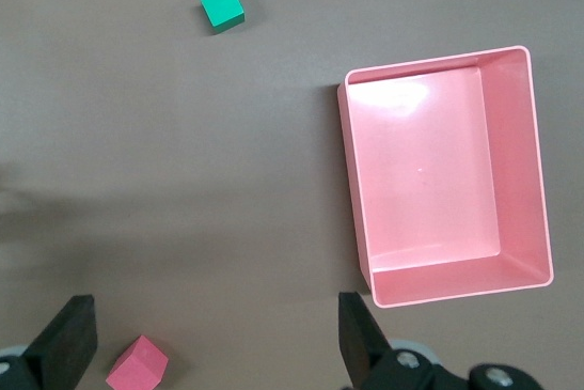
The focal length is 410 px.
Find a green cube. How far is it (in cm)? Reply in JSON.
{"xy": [222, 5], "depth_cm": 58.2}
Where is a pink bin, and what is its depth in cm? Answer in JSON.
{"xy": [440, 130], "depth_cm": 63.4}
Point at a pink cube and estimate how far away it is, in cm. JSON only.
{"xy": [137, 372], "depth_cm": 60.0}
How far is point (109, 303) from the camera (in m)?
0.662
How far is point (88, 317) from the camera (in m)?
0.143
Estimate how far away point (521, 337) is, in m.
0.649
